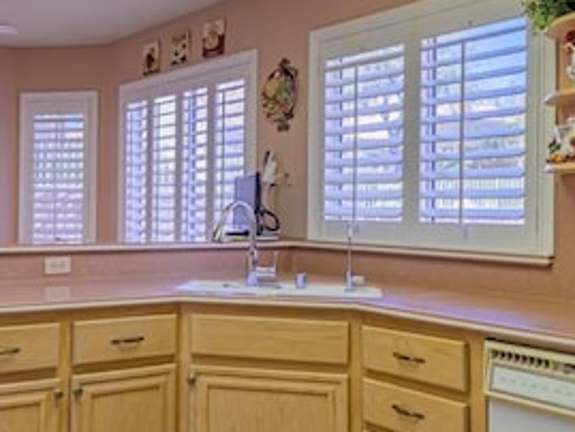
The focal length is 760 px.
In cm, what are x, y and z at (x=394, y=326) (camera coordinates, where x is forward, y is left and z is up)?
(259, -34, -36)

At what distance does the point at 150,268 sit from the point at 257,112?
1219mm

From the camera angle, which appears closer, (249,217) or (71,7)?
(249,217)

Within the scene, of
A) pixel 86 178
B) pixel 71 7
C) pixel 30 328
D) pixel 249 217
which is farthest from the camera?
pixel 86 178

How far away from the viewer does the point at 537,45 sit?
2925 millimetres

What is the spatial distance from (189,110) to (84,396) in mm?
2574

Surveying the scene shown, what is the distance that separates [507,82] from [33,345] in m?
1.99

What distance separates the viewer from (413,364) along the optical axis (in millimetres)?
2521

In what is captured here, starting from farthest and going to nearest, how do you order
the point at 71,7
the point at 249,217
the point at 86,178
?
the point at 86,178, the point at 71,7, the point at 249,217

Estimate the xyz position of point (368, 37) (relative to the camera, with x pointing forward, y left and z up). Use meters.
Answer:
(3.56, -0.36, 0.82)

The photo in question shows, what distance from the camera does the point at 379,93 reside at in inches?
138

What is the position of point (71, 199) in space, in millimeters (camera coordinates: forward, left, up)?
(5730, 1679, 124)

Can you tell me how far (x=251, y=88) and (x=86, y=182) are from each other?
2.03m

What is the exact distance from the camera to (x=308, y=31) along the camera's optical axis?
3.89 metres

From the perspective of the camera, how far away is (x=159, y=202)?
4.99 metres

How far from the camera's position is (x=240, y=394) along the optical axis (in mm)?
2747

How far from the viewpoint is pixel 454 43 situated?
10.5 ft

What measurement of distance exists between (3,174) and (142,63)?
60.0 inches

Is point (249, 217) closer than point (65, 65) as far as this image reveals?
Yes

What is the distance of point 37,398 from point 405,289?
1516 mm

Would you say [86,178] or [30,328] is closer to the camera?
[30,328]

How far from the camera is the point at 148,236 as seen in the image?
5076 mm

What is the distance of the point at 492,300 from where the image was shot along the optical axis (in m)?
2.88
